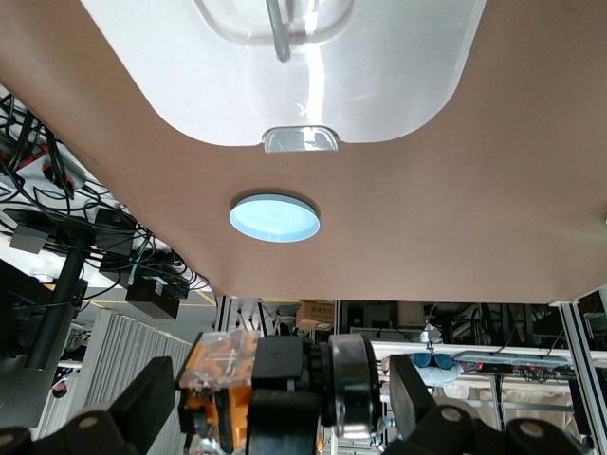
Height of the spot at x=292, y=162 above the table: 0.0 cm
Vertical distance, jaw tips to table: 34.2 cm
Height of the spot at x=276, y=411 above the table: 36.2 cm
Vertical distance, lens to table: 36.0 cm
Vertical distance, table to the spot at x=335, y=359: 33.9 cm
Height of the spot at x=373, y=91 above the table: 15.0 cm
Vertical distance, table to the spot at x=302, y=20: 14.4 cm
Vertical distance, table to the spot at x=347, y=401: 35.6 cm
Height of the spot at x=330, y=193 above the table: 0.0 cm
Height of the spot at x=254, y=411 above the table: 36.2 cm
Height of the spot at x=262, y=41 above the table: 14.8 cm
